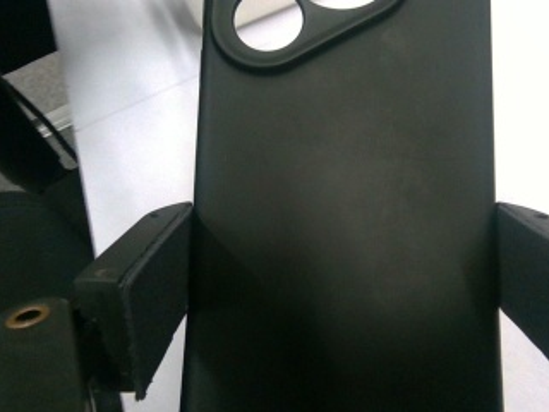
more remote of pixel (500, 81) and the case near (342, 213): pixel (500, 81)
